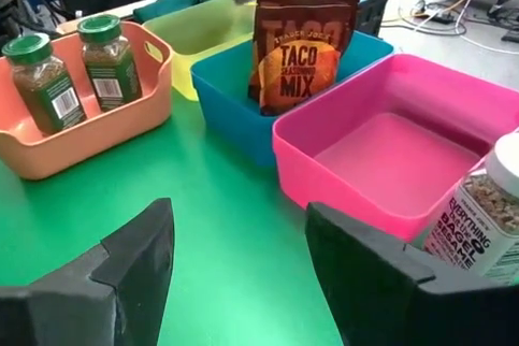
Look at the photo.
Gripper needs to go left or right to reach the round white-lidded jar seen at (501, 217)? right
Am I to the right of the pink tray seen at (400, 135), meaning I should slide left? No.
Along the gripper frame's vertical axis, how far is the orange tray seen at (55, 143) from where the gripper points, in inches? 1.9 down
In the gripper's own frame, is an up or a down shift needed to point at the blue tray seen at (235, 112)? down
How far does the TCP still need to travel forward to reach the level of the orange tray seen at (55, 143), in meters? 0.211
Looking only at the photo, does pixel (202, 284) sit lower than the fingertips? Yes.
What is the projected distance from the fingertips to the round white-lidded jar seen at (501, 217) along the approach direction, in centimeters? 6.8
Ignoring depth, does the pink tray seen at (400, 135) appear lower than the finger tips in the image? No.
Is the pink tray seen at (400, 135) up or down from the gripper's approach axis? down
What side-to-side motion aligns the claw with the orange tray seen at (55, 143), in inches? 6.1 to the left
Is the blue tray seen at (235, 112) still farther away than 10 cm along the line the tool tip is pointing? Yes.
